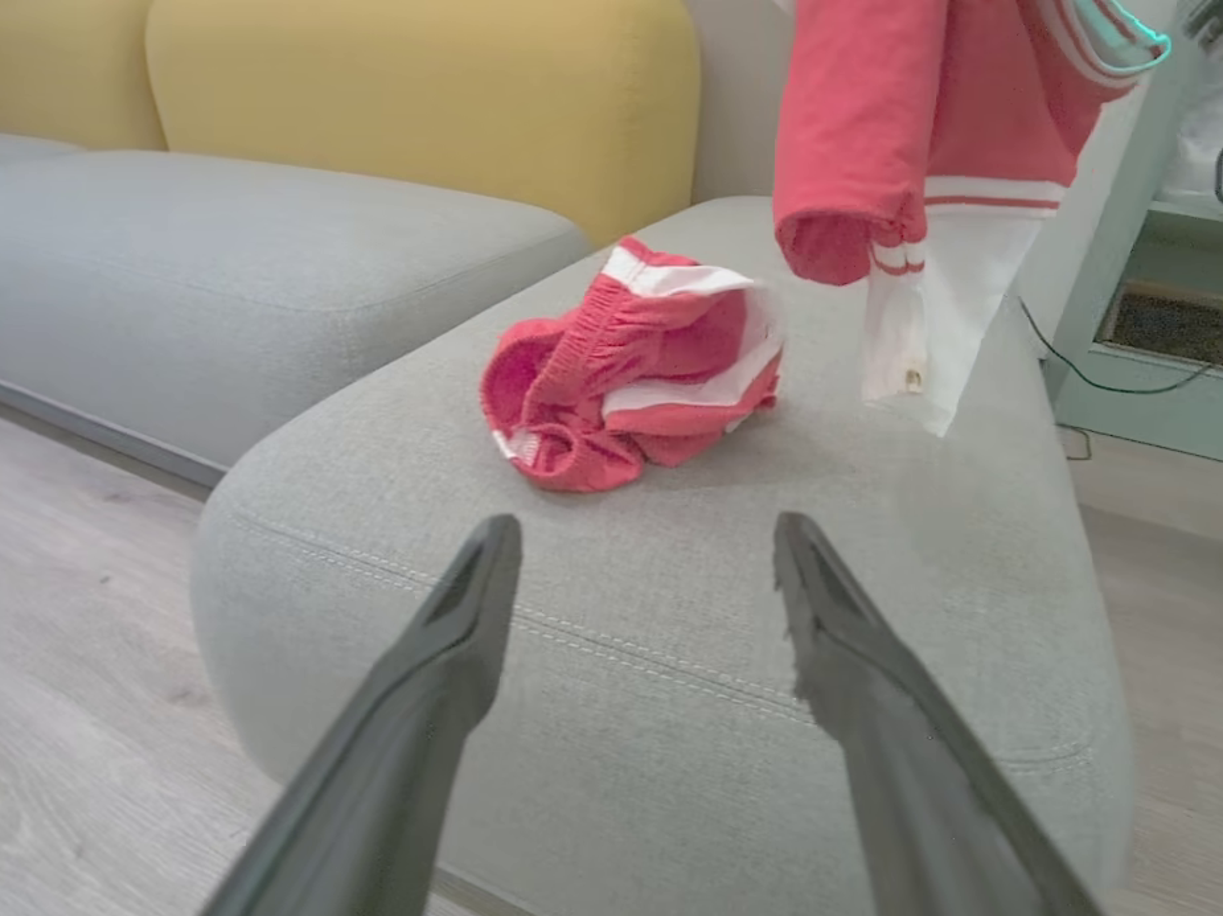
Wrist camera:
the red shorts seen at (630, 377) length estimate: 162 millimetres
